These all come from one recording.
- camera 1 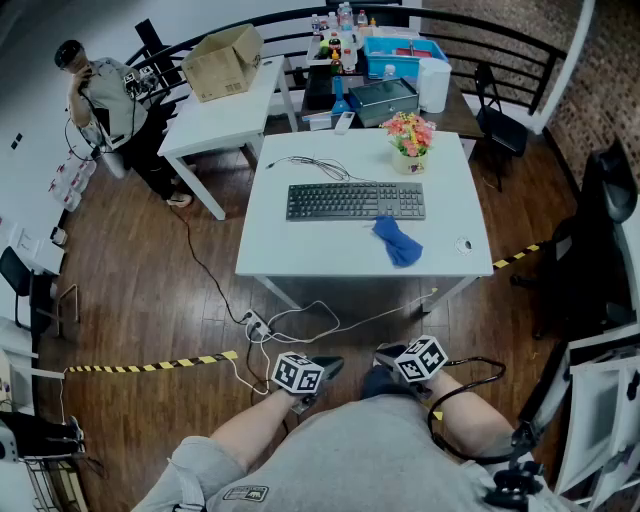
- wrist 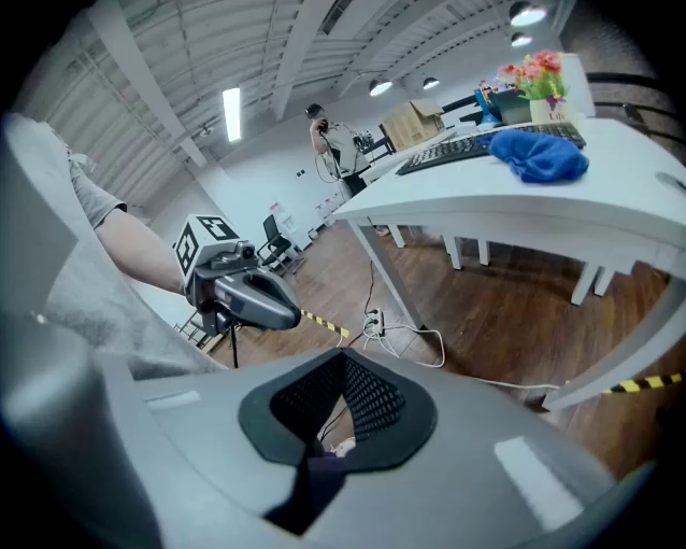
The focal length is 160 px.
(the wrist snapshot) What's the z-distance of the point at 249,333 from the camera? approximately 1.93 m
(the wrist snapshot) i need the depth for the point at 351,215 approximately 0.42 m
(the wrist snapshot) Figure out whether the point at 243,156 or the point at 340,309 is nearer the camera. the point at 340,309
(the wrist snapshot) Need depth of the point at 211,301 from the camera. approximately 0.16 m
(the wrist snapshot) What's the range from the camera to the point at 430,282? approximately 1.00 m
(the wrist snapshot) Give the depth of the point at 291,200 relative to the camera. approximately 3.19 m
